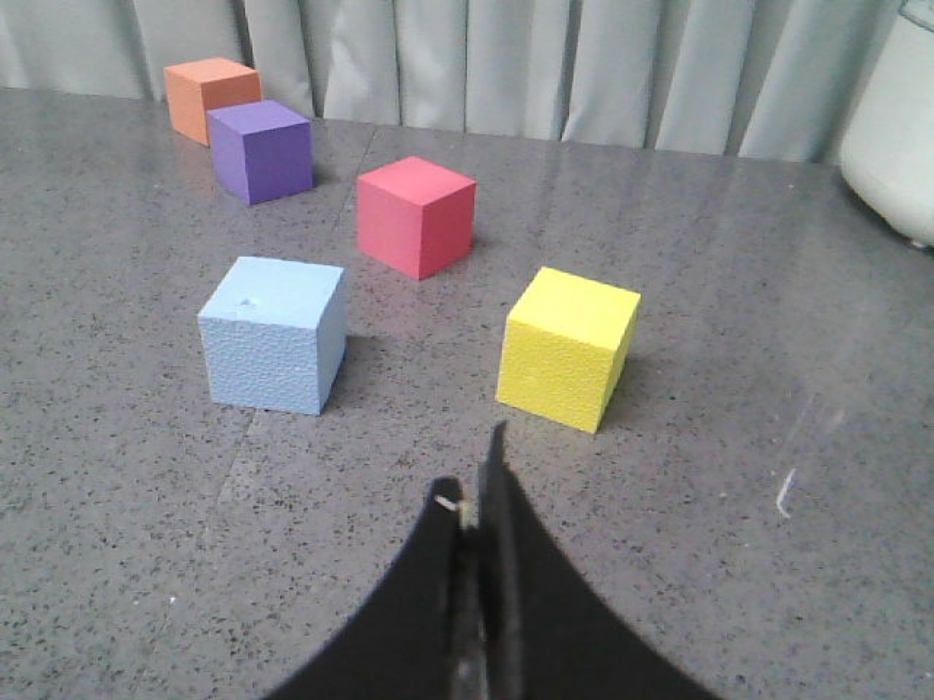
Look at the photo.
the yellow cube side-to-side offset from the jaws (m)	right: 0.05
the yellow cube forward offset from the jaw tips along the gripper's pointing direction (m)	0.26
